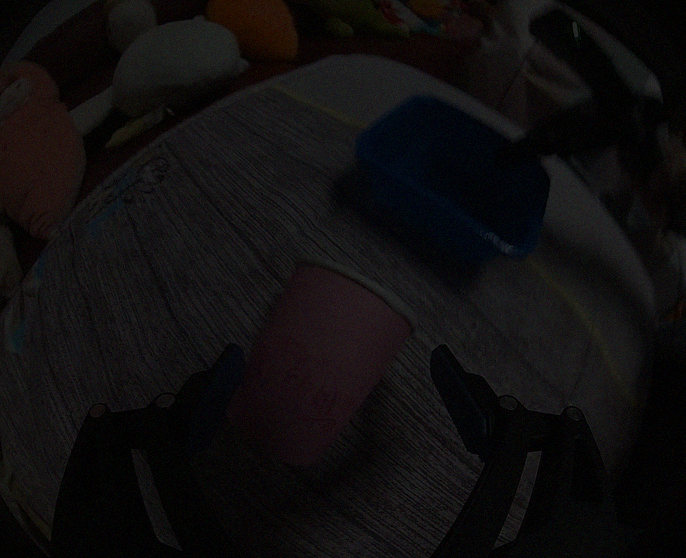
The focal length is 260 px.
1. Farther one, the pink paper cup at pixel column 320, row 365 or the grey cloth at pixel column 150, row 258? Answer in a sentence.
The grey cloth is more distant.
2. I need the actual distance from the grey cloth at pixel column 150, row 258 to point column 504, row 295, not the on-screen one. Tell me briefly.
Roughly 0.292 metres in a straight line.
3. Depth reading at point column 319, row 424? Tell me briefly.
Looks like 0.098 metres.
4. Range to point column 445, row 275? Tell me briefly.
Approximately 0.181 metres.
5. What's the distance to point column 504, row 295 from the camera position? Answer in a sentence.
The camera is 0.176 metres from point column 504, row 295.
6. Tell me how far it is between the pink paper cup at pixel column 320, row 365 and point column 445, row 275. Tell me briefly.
Around 0.125 metres, point to point.
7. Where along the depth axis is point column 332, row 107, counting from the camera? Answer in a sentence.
The depth is 0.269 metres.
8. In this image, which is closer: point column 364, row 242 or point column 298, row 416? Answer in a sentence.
Point column 298, row 416 is nearer the lens.
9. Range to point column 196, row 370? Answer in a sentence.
The depth is 0.148 metres.
